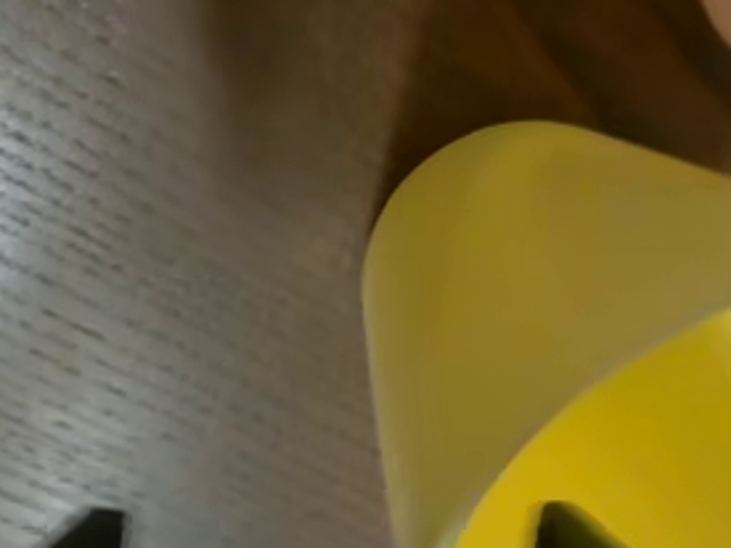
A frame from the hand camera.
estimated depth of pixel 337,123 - 15.0 cm.
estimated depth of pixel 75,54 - 13.6 cm.
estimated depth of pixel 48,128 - 14.1 cm.
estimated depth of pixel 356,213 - 15.8 cm.
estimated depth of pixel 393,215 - 15.0 cm.
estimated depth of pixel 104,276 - 15.4 cm.
